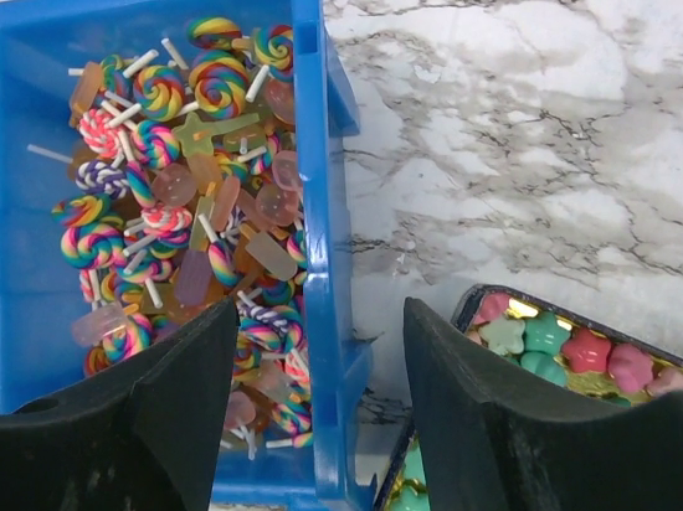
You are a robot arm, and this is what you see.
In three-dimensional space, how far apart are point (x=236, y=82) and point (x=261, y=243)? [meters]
0.076

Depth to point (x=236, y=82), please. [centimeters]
21.5

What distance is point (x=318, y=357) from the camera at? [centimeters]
17.4

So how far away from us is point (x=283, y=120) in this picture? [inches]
8.8

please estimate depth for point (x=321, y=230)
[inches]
6.9

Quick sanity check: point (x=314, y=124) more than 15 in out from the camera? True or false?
false

